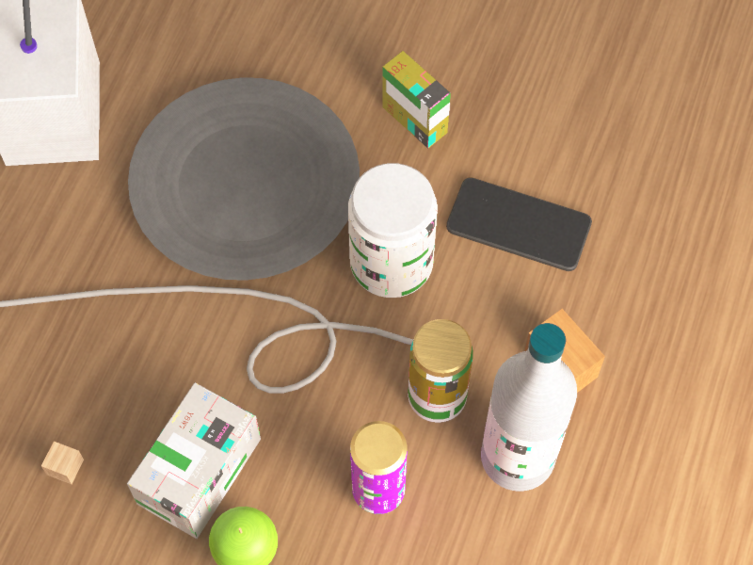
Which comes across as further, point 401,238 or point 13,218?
point 13,218

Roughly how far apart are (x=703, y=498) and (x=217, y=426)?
493mm

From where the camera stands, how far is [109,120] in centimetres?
171.8

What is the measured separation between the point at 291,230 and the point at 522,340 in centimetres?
27.8

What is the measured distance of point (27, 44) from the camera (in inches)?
62.68

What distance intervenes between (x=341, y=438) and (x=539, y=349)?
1.143 ft

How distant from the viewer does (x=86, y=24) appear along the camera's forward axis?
1.66 metres

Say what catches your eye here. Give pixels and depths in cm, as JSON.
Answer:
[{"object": "plate", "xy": [243, 178], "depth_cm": 168.0}, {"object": "can", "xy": [378, 467], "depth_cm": 140.1}]

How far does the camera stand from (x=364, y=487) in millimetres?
1448

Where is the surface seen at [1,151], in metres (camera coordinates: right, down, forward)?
(-0.411, -0.144, 1.661)

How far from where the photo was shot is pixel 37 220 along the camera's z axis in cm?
166.3

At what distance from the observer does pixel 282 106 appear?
1.71 meters

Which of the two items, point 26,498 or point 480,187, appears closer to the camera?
point 26,498

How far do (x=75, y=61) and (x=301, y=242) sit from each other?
305 mm

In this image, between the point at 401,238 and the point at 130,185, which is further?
the point at 130,185

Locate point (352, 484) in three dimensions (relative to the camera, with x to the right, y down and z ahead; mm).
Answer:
(-24, 199, 1495)

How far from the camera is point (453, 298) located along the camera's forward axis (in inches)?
63.88

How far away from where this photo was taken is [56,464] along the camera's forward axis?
4.966 ft
